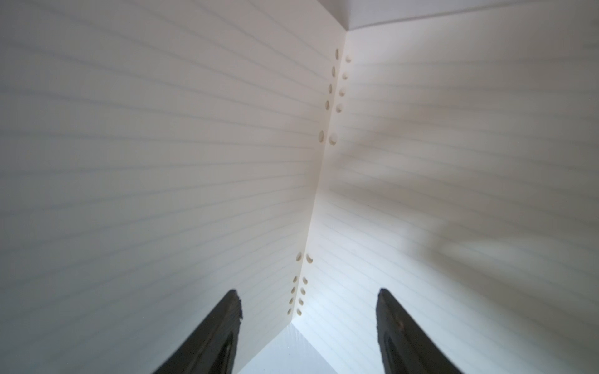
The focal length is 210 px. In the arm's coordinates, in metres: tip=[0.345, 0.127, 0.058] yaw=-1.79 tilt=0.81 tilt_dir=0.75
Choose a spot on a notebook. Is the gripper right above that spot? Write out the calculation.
Notebook: pixel (259, 151)
Where the gripper would land: (354, 267)
Offset right in the picture ~ -0.021 m
Offset up in the picture ~ 0.065 m
Picture right, in the arm's axes = (cos(yaw), sin(yaw)) = (cos(-1.79), sin(-1.79)) = (-0.217, -0.976)
Picture up, in the arm's axes = (-sin(yaw), cos(yaw)) = (0.976, -0.217)
Move = offset right * picture right + offset up * picture up = -0.021 * (-0.217, -0.976) + 0.065 * (0.976, -0.217) = (0.068, 0.006) m
Target = tip + move = (0.345, 0.127) + (0.068, 0.006) = (0.413, 0.133) m
Length of the move = sqrt(0.068**2 + 0.006**2) = 0.068 m
Lined up (within 0.02 m)? 0.068 >= 0.02, so no
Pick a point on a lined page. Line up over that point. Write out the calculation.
Lined page: pixel (456, 208)
Where the gripper would land: (354, 267)
Offset right in the picture ~ 0.051 m
Offset up in the picture ~ 0.041 m
Picture right, in the arm's axes = (cos(yaw), sin(yaw)) = (cos(-1.79), sin(-1.79)) = (-0.217, -0.976)
Picture up, in the arm's axes = (-sin(yaw), cos(yaw)) = (0.976, -0.217)
Move = offset right * picture right + offset up * picture up = 0.051 * (-0.217, -0.976) + 0.041 * (0.976, -0.217) = (0.029, -0.059) m
Target = tip + move = (0.345, 0.127) + (0.029, -0.059) = (0.374, 0.068) m
Length of the move = sqrt(0.029**2 + (-0.059)**2) = 0.066 m
Lined up to begin with (within 0.02 m)? 0.066 >= 0.02, so no
